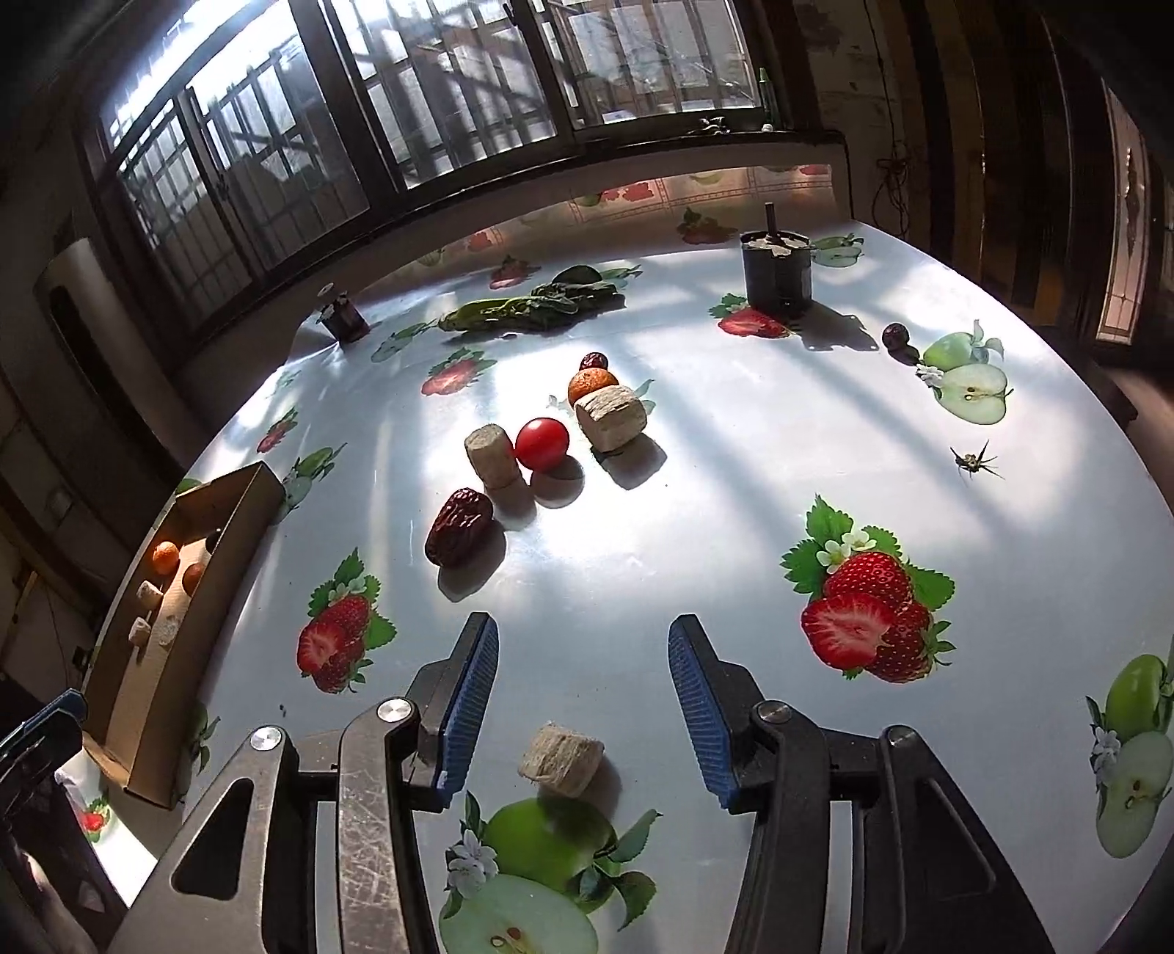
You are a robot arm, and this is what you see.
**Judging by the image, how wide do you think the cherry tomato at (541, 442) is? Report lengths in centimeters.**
Somewhere near 2.9 centimeters.

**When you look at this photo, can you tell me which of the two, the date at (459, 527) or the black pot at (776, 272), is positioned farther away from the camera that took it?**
The black pot lies farther out.

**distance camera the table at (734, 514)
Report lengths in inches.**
8.0 inches or so.

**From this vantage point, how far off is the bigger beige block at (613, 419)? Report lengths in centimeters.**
It's 24.0 centimeters away.

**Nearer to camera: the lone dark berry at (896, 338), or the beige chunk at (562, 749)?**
That would be the beige chunk.

